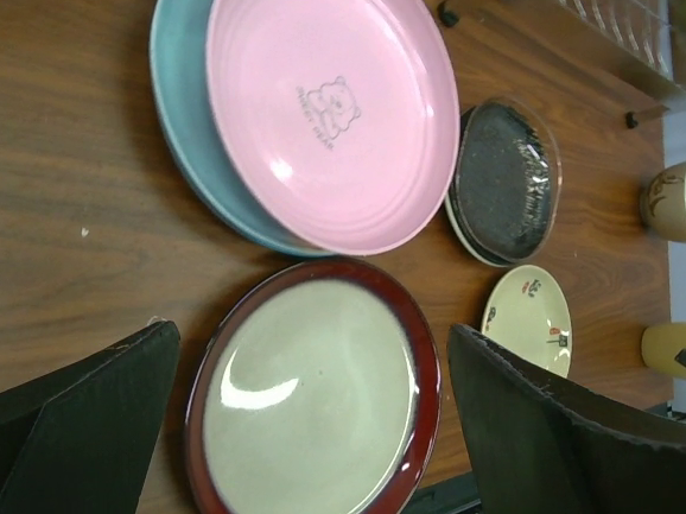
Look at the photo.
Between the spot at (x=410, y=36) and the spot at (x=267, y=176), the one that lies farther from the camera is the spot at (x=410, y=36).
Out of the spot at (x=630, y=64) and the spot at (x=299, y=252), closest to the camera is the spot at (x=299, y=252).
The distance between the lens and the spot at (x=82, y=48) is 25 cm.
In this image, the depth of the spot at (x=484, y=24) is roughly 46 cm.
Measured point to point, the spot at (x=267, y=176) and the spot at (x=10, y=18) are 15 cm apart.
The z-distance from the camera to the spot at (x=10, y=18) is 23 cm.
